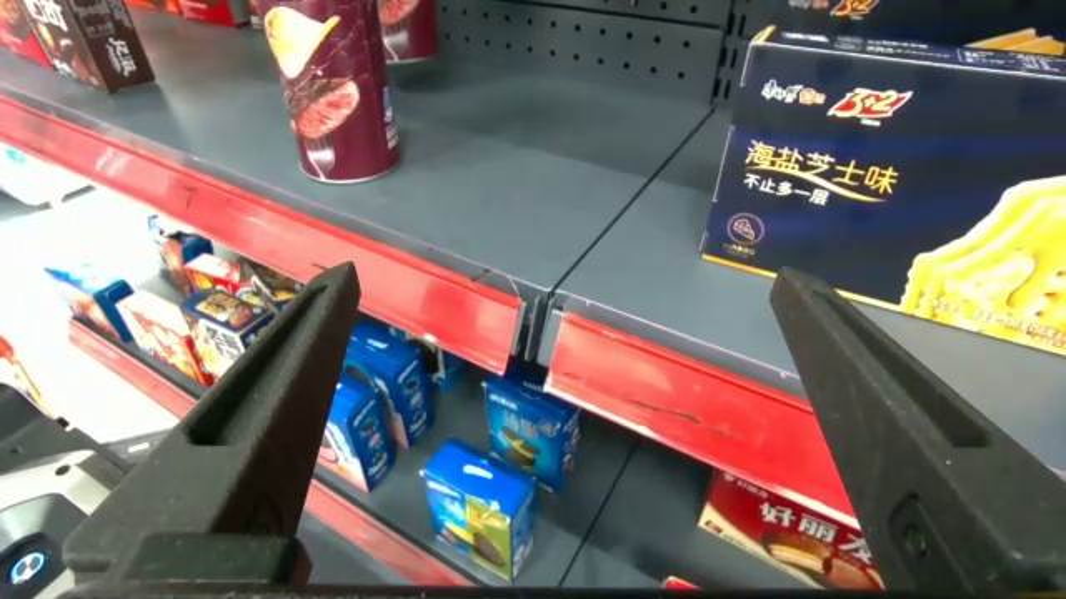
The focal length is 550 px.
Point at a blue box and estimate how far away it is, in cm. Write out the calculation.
Pixel: (478, 491)
Endpoints: (423, 478), (532, 535)
Span in pixels = √((532 - 423)² + (535 - 478)²) = 123 px
True span ≈ 12.5 cm
Distance from the camera = focal length · true span / span in pixels = 550 · 12.5 / 123 = 55.9 cm
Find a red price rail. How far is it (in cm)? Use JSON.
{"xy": [663, 351], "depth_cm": 25.2}
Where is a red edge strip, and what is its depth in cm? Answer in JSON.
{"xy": [345, 518], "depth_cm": 65.2}
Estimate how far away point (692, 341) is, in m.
0.248
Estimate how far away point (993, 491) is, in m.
0.069
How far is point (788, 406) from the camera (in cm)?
22.9
